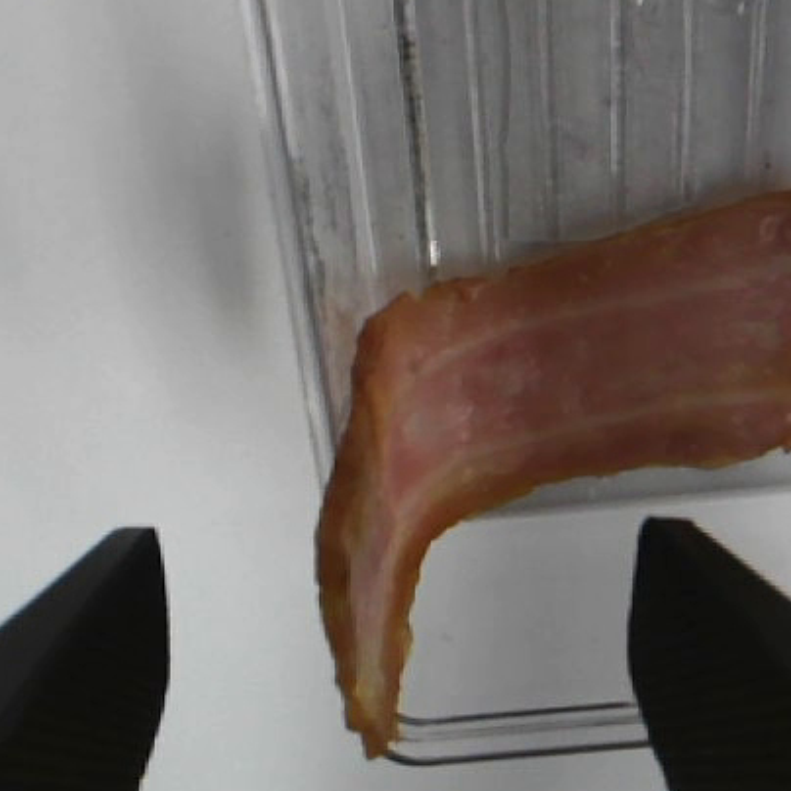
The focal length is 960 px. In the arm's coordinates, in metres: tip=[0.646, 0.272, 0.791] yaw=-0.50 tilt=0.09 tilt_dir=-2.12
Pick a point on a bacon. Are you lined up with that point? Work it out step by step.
Bacon: at (680, 341)
Going straight down, the gripper lands at: (394, 547)
Gap right in the image ≈ 0.049 m
Gap up in the image ≈ 0.010 m
Image right, in the arm's axes = (cos(yaw), sin(yaw)) = (cos(-0.50), sin(-0.50)) = (0.878, -0.479)
Image up, in the arm's axes = (-sin(yaw), cos(yaw)) = (0.479, 0.878)
Move = gap right × image right + gap up × image up = 0.049 × (0.878, -0.479) + 0.010 × (0.479, 0.878) = (0.048, -0.015) m
Goal = tip + move = (0.646, 0.272) + (0.048, -0.015) = (0.694, 0.257) m
Distance to move = √(0.048² + (-0.015)²) = 0.050 m
Lined up (within 0.02 m)? 0.050 ≥ 0.02, so no
